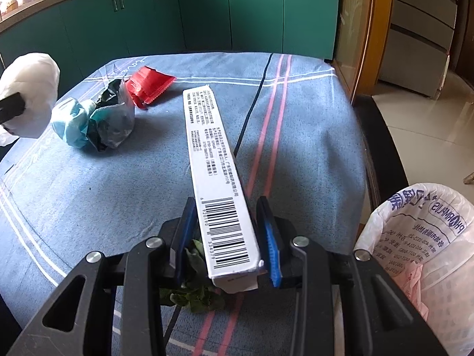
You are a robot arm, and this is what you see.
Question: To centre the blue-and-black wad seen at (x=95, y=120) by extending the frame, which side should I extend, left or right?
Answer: left

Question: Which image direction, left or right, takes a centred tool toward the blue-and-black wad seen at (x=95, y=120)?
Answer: left

